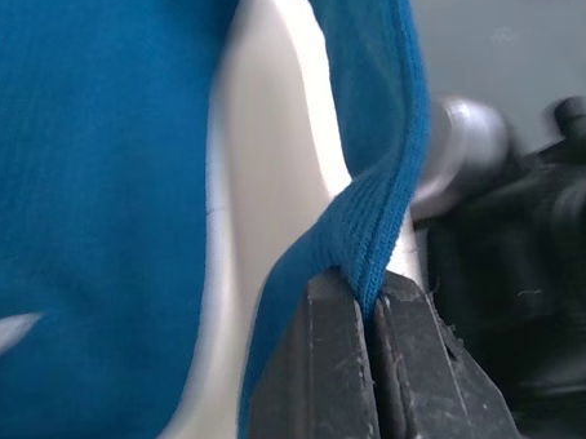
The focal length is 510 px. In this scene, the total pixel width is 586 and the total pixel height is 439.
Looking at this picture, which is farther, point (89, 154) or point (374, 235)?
point (89, 154)

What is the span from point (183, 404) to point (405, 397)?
7.6 cm

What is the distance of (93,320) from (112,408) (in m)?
0.02

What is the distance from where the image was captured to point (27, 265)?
125 mm

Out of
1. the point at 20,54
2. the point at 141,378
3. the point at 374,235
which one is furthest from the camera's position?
the point at 20,54

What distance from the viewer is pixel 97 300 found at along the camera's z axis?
131mm

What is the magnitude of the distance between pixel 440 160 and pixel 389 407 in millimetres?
307

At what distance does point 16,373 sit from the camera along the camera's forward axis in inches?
4.44

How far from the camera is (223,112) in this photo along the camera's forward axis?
0.624 ft

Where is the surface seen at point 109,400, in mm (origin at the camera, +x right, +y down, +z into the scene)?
(-42, 42, 117)

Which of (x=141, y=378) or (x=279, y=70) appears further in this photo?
(x=279, y=70)

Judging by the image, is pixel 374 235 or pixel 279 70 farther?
pixel 279 70

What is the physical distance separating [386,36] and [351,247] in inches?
1.90

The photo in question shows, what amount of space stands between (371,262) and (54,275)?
87 mm

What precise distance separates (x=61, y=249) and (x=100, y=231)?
1.3 cm

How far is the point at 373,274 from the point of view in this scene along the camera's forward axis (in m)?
0.08

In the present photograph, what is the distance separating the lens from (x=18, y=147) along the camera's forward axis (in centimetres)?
14.6

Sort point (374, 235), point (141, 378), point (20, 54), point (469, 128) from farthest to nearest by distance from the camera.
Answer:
point (469, 128), point (20, 54), point (141, 378), point (374, 235)

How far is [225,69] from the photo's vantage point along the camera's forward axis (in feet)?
0.67

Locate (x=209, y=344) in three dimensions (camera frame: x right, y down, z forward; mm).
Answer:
(-22, 33, 134)

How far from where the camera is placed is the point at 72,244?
0.13m

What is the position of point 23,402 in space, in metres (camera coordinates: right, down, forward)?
(-0.058, 0.040, 0.110)

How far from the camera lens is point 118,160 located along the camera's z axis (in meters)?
0.16
